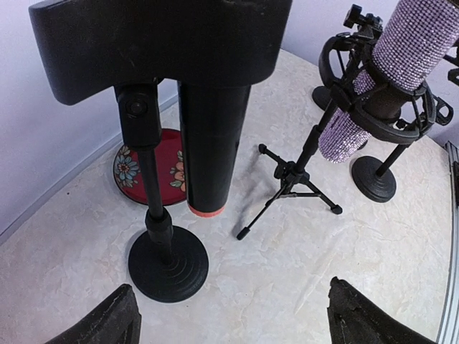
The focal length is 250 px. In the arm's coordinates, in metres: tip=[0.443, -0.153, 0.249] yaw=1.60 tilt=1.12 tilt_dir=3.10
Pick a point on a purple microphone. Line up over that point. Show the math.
Purple microphone: at (421, 31)
Where the gripper would land: (208, 327)
Gap right in the image ≈ 0.094 m
Gap up in the image ≈ 0.098 m
Image right, in the arm's axes = (cos(yaw), sin(yaw)) = (cos(1.60), sin(1.60)) = (-0.029, 1.000)
Image up, in the arm's axes = (-sin(yaw), cos(yaw)) = (-1.000, -0.029)
Move = gap right × image right + gap up × image up = 0.094 × (-0.029, 1.000) + 0.098 × (-1.000, -0.029) = (-0.101, 0.091) m
Goal = tip + move = (0.443, -0.153) + (-0.101, 0.091) = (0.342, -0.062) m
Distance to move = √((-0.101)² + 0.091²) = 0.136 m
Already lined up (within 0.02 m)? 0.136 ≥ 0.02, so no
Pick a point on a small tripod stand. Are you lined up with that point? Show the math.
Small tripod stand: at (290, 172)
Where the gripper would land: (208, 327)
Gap right in the image ≈ 0.109 m
Gap up in the image ≈ 0.200 m
Image right, in the arm's axes = (cos(yaw), sin(yaw)) = (cos(1.60), sin(1.60)) = (-0.029, 1.000)
Image up, in the arm's axes = (-sin(yaw), cos(yaw)) = (-1.000, -0.029)
Move = gap right × image right + gap up × image up = 0.109 × (-0.029, 1.000) + 0.200 × (-1.000, -0.029) = (-0.203, 0.103) m
Goal = tip + move = (0.443, -0.153) + (-0.203, 0.103) = (0.240, -0.050) m
Distance to move = √((-0.203)² + 0.103²) = 0.228 m
Lined up (within 0.02 m)? 0.228 ≥ 0.02, so no
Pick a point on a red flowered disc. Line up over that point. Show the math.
Red flowered disc: at (169, 159)
Where the gripper would land: (208, 327)
Gap right in the image ≈ -0.073 m
Gap up in the image ≈ 0.261 m
Image right, in the arm's axes = (cos(yaw), sin(yaw)) = (cos(1.60), sin(1.60)) = (-0.029, 1.000)
Image up, in the arm's axes = (-sin(yaw), cos(yaw)) = (-1.000, -0.029)
Move = gap right × image right + gap up × image up = -0.073 × (-0.029, 1.000) + 0.261 × (-1.000, -0.029) = (-0.259, -0.081) m
Goal = tip + move = (0.443, -0.153) + (-0.259, -0.081) = (0.184, -0.234) m
Distance to move = √((-0.259)² + (-0.081)²) = 0.271 m
Already lined up (within 0.02 m)? 0.271 ≥ 0.02, so no
